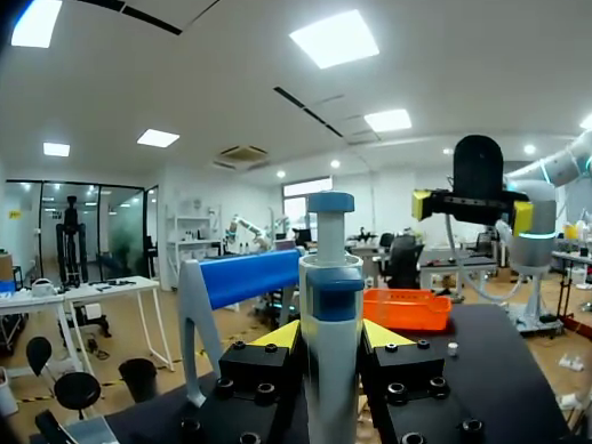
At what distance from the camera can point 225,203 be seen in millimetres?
5567

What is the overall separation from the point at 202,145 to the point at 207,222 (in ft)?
5.957

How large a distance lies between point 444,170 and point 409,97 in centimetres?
300.8

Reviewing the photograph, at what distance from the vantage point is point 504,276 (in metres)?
3.140

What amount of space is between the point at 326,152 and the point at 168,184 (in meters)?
3.247

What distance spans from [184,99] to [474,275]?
16.886ft

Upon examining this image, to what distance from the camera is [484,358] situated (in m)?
0.352

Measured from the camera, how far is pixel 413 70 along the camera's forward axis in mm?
1906

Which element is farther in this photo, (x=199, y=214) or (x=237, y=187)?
(x=237, y=187)

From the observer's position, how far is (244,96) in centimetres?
252.2

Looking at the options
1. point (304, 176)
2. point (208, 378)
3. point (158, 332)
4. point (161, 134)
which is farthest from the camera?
point (304, 176)

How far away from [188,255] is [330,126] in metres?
3.562

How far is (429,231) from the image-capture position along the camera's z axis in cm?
481.3

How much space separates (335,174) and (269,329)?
4295 millimetres

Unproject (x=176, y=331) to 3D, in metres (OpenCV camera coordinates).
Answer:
(-1.419, 1.224, 2.356)

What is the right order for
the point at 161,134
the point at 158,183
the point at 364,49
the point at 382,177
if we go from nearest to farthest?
1. the point at 364,49
2. the point at 161,134
3. the point at 158,183
4. the point at 382,177

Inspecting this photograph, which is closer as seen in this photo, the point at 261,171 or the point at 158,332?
the point at 158,332

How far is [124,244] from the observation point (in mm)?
4740

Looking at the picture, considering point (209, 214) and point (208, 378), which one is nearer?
point (208, 378)

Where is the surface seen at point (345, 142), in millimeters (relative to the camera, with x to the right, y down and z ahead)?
(848, -1422, 4068)

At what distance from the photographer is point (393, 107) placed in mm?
2746

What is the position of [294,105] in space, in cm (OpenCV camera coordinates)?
(-5.8, -145.9, 280.2)

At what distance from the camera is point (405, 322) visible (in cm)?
61.9
